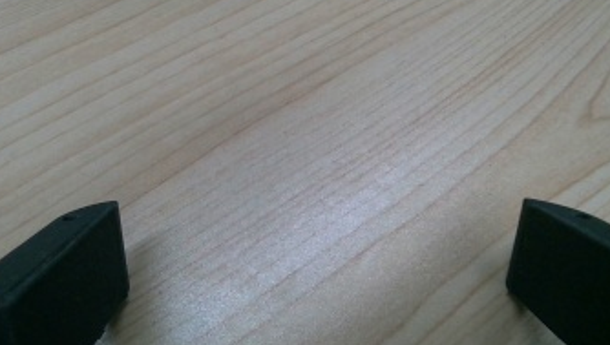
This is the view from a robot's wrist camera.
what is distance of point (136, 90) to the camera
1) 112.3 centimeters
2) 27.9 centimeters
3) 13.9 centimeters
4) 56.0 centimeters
3)
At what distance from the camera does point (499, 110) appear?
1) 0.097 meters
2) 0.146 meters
2)
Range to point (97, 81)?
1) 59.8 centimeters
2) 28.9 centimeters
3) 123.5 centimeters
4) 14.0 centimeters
4)
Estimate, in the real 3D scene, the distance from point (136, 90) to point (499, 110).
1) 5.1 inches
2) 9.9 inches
1)
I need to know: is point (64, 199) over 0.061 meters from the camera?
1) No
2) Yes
2)
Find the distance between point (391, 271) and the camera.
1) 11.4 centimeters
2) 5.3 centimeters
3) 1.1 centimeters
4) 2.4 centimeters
1)
